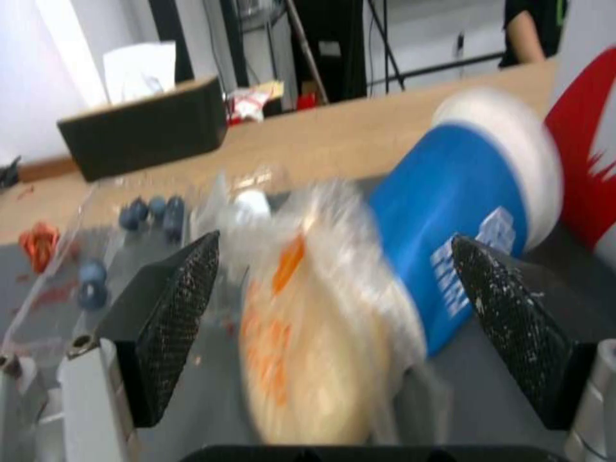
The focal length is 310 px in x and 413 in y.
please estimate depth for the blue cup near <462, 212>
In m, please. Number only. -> 0.171
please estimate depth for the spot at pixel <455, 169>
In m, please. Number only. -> 0.177
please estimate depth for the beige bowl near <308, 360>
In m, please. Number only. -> 0.128
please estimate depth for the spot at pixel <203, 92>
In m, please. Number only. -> 0.469
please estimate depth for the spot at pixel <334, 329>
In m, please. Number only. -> 0.124
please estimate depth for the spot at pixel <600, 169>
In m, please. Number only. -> 0.179
